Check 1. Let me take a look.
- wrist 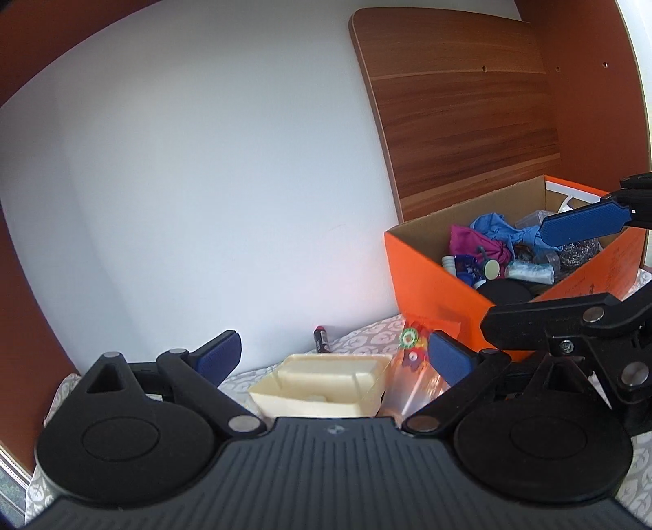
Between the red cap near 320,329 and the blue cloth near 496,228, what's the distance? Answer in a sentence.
The vector from the red cap near 320,329 to the blue cloth near 496,228 has a length of 10.1 inches.
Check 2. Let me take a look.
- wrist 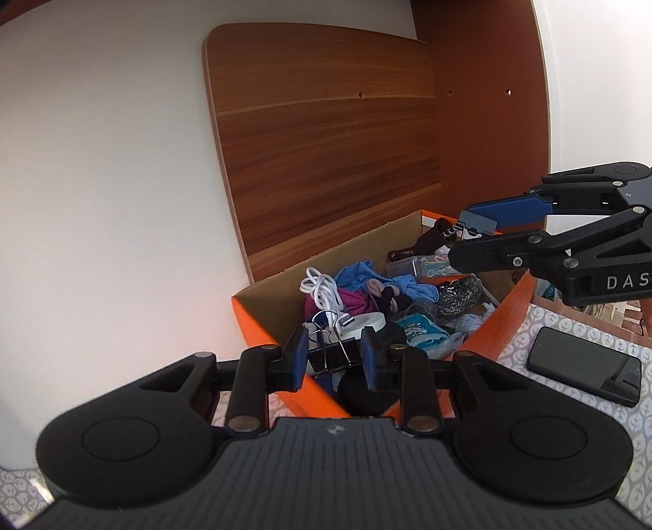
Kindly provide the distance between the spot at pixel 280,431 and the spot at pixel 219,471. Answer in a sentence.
The spot at pixel 280,431 and the spot at pixel 219,471 sit about 0.7 inches from each other.
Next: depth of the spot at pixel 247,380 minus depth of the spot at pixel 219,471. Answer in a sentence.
The difference in camera distance, the spot at pixel 247,380 minus the spot at pixel 219,471, is 1.2 inches.
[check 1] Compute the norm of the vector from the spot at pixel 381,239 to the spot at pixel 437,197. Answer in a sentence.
Measured in 3D, the distance from the spot at pixel 381,239 to the spot at pixel 437,197 is 3.8 inches.
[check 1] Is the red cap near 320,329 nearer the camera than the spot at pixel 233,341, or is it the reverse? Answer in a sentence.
Of the red cap near 320,329 and the spot at pixel 233,341, the camera is closer to the spot at pixel 233,341.
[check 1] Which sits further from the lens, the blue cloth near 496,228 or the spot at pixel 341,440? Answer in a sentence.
Seen from the camera, of the spot at pixel 341,440 and the blue cloth near 496,228 the further one is the blue cloth near 496,228.
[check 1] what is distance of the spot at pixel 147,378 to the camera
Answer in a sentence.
Along the camera's viewing axis, the spot at pixel 147,378 is 3.3 inches out.
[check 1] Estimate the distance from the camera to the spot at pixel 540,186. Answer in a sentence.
The spot at pixel 540,186 is at a depth of 15.0 inches.
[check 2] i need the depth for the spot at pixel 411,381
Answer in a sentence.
The camera sees the spot at pixel 411,381 at a depth of 3.1 inches.
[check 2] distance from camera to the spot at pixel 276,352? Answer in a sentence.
The estimated depth of the spot at pixel 276,352 from the camera is 3.9 inches.
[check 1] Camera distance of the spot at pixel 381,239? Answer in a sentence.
The photo places the spot at pixel 381,239 at a depth of 13.8 inches.
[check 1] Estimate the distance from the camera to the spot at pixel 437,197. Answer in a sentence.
The camera is separated from the spot at pixel 437,197 by 14.3 inches.
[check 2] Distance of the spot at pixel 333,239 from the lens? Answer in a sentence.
The spot at pixel 333,239 is at a depth of 12.7 inches.
